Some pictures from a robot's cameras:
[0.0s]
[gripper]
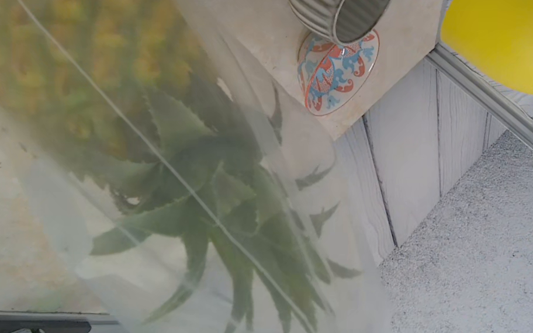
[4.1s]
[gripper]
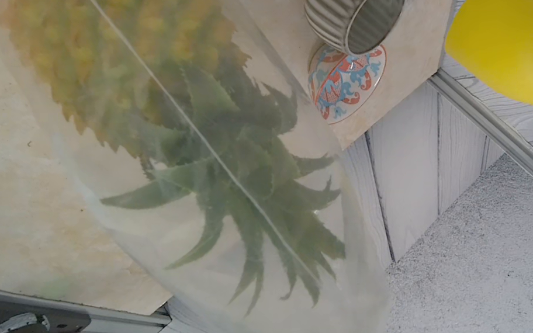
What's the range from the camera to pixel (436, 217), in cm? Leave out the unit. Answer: 74.5
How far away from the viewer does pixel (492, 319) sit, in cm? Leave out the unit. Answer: 67.4
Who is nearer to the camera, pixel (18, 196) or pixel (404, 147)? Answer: pixel (18, 196)
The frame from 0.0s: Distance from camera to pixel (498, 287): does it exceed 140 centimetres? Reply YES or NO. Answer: NO.
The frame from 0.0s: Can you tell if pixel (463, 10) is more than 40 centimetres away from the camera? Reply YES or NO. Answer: NO.
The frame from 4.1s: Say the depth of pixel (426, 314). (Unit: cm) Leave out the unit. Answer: 70.7
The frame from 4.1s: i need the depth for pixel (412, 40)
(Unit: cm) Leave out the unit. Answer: 63.2
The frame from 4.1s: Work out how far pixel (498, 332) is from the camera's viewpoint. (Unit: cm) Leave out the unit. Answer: 66.4
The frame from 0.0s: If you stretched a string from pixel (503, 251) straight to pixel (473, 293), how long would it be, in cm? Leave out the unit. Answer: 9.5
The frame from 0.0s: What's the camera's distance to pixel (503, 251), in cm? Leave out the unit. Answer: 68.1
